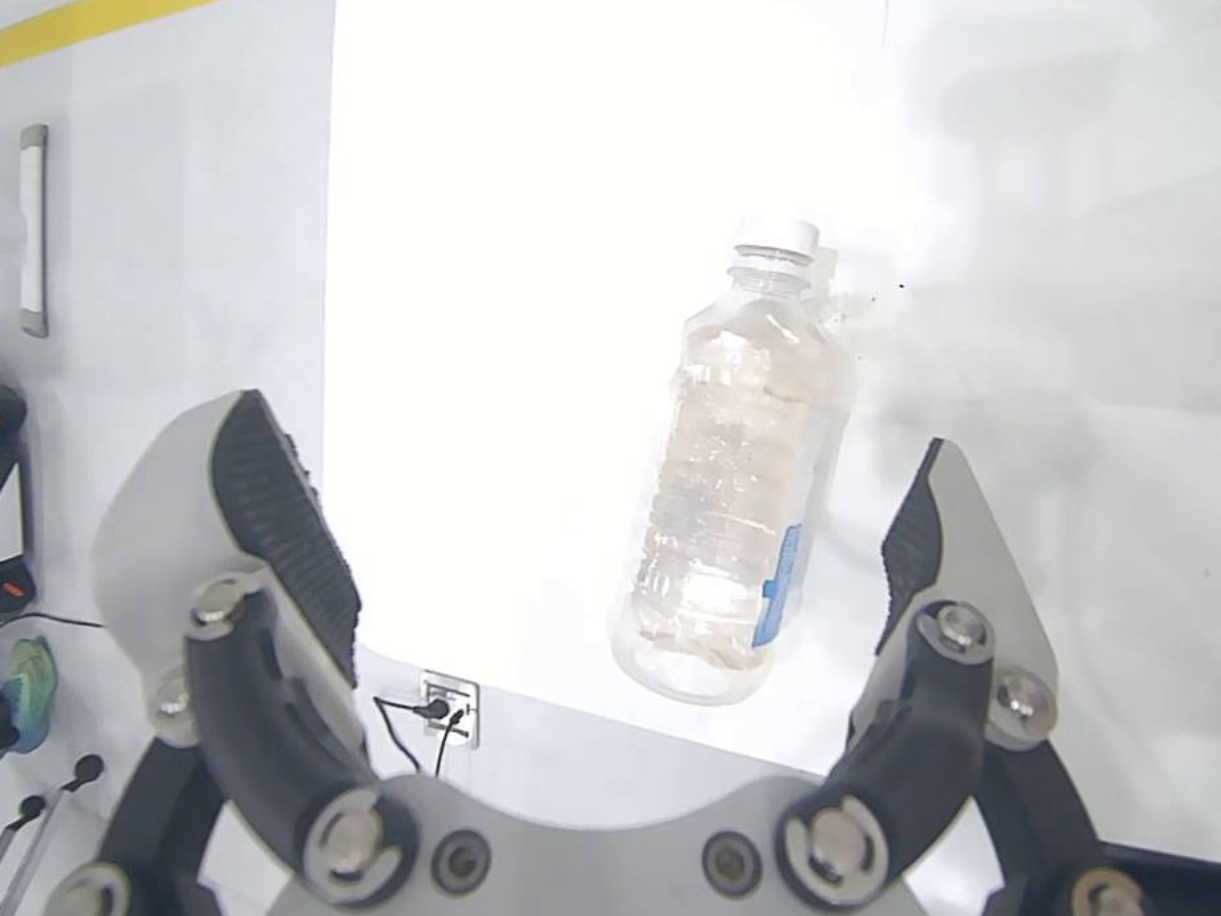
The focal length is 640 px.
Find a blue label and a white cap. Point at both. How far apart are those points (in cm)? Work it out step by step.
Blue label: pixel (782, 581), depth ≈ 23.3 cm
White cap: pixel (788, 238), depth ≈ 22.4 cm
Difference across the image ≈ 12.3 cm
Depth difference = 23.3 - 22.4 = 0.9 cm
Total distance = √(difference across the image² + depth difference²) = √(12.3² + 0.9²) = 12.3 cm
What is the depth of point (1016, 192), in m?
0.235
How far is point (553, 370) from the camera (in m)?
0.308
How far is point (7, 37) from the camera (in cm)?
142.1
